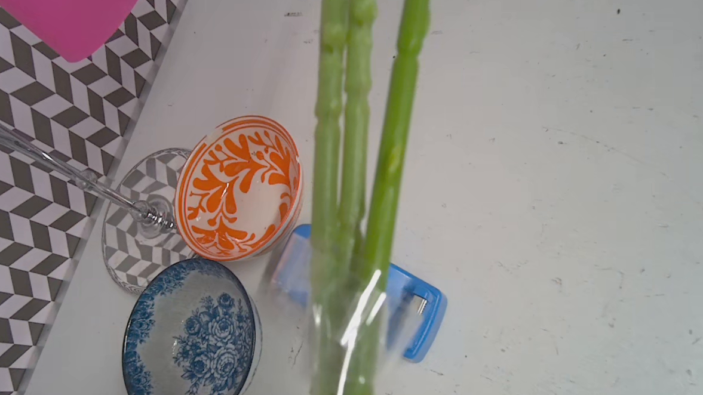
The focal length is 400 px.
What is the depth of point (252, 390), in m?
0.33
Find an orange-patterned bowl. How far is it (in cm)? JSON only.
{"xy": [238, 190], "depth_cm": 35.5}
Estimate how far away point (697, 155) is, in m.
0.25
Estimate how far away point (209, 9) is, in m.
0.46
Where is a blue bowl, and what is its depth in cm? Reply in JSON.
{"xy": [190, 354], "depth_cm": 33.2}
